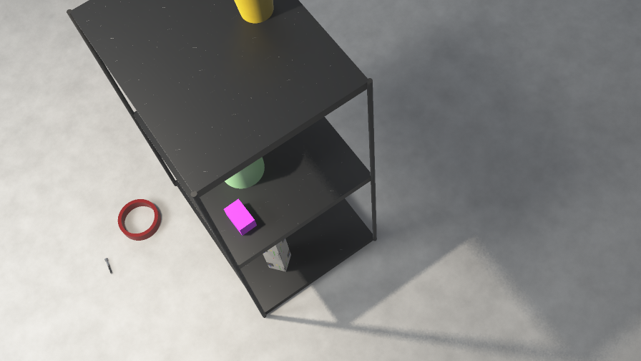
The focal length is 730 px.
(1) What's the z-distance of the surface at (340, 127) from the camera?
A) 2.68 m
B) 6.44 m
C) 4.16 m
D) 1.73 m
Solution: D
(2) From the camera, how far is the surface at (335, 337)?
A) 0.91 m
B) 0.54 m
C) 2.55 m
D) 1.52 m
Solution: D
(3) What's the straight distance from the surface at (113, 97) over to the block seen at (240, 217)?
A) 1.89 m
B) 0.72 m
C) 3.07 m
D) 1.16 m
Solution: B
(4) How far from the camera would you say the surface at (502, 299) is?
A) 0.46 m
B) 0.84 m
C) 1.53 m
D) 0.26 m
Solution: C
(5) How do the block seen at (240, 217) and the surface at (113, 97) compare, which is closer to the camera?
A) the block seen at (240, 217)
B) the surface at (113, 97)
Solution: A
